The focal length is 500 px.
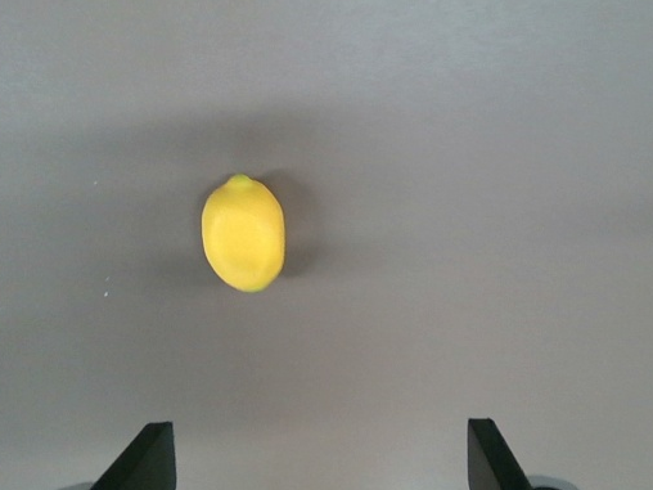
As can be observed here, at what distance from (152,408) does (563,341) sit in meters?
0.389

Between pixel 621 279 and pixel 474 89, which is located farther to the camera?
pixel 621 279

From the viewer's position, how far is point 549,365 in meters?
0.450

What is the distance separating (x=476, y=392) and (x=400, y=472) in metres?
0.117

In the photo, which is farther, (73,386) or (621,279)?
(73,386)

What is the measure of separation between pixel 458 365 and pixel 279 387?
0.167 metres

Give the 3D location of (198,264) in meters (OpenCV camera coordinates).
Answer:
(-0.108, 0.016, 0.428)

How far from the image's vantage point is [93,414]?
0.481 meters

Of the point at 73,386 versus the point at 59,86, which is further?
the point at 73,386

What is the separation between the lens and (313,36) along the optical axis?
14.33 inches

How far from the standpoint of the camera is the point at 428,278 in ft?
1.393

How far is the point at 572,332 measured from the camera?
1.437 ft

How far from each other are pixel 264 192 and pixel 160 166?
89mm

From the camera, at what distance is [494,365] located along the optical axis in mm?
452

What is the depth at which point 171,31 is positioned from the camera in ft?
1.202

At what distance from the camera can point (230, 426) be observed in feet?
1.582

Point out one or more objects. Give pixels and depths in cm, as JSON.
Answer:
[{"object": "lemon", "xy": [244, 232], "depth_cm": 36.9}]

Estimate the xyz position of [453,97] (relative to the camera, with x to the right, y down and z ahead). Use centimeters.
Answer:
(9.7, -11.3, 37.4)
